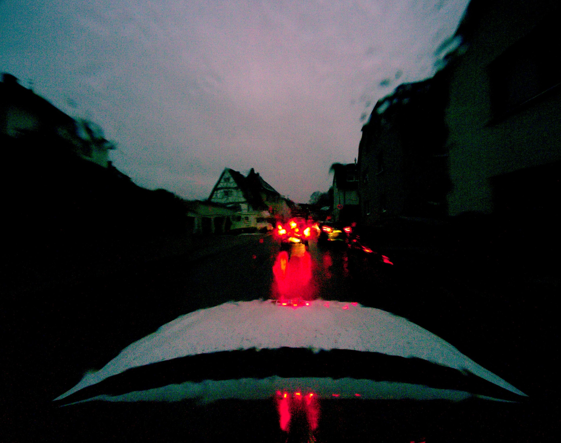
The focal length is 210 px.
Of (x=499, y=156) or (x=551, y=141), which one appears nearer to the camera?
(x=551, y=141)

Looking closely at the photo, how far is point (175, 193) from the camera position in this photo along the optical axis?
9278mm

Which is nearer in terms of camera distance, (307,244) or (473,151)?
(473,151)

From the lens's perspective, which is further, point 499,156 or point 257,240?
point 257,240

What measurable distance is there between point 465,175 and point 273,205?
42338 millimetres

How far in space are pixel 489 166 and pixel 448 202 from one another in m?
1.58

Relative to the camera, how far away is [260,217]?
2935 centimetres

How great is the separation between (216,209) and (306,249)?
19.0m

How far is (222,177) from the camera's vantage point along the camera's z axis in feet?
121

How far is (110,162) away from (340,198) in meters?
29.7

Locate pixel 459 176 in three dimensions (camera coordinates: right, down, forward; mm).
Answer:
(5158, -1265, 6192)

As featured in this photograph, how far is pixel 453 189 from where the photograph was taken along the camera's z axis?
6402mm

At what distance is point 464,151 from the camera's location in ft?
19.7

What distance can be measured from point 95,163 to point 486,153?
10.3 m

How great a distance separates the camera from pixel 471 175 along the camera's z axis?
18.8 ft

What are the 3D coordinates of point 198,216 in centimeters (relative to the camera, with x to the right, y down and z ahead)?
(-951, -39, 2315)

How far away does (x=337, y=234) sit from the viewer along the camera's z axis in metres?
13.1

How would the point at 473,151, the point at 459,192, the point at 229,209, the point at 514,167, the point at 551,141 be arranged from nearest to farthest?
the point at 551,141, the point at 514,167, the point at 473,151, the point at 459,192, the point at 229,209

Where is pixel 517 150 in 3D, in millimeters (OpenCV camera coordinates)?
(5078, -1504, 4569)

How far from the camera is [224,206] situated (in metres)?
29.8

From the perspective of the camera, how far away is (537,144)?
4.18m

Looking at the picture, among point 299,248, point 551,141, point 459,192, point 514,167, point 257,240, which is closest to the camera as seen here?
point 551,141

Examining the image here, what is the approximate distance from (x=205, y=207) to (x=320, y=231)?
54.6 ft
